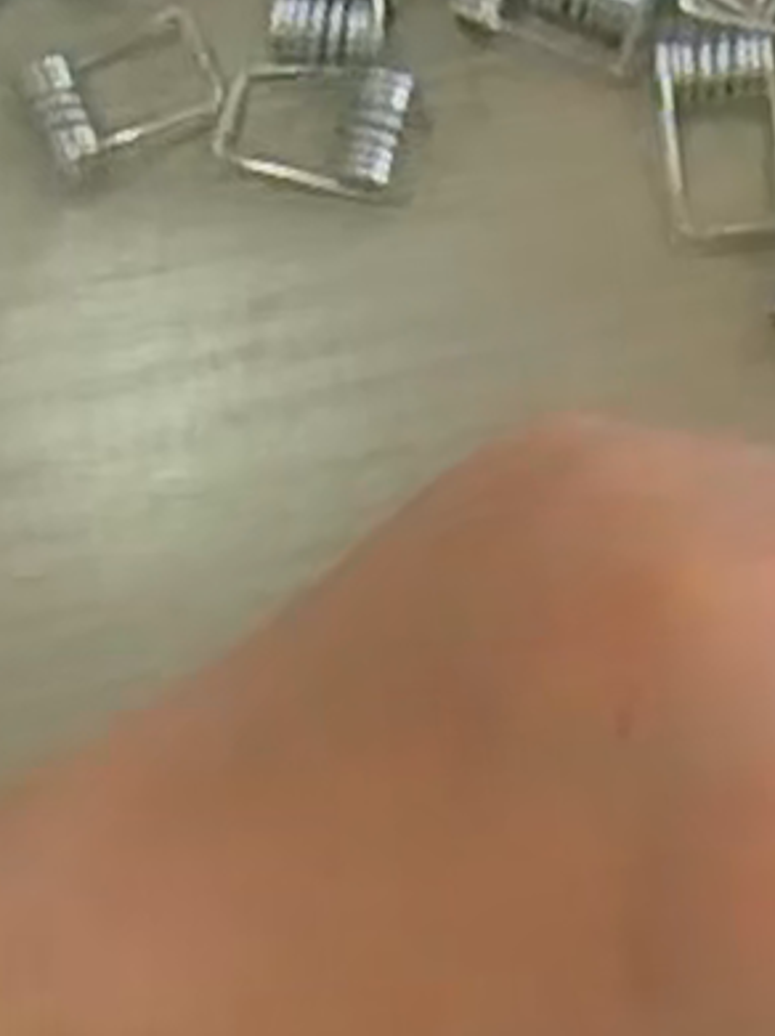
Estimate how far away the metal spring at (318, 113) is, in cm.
25.2
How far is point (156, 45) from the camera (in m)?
0.251
